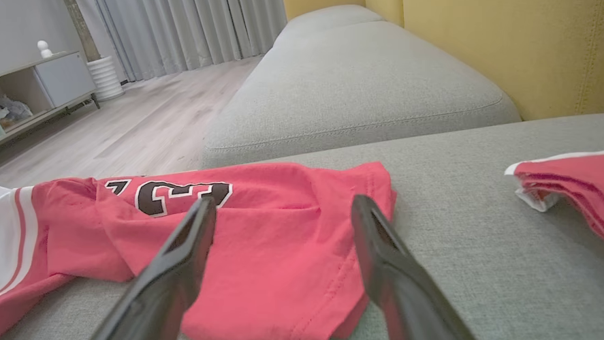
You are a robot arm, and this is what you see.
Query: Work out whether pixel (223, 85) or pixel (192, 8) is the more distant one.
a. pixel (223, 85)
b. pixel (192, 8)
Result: b
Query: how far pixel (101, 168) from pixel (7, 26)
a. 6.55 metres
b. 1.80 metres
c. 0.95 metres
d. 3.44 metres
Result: b
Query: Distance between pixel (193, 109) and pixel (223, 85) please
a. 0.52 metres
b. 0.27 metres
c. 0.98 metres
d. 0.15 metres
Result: a
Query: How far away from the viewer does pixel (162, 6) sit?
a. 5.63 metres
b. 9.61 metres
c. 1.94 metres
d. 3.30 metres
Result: d
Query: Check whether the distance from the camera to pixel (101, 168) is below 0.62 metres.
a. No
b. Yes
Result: a
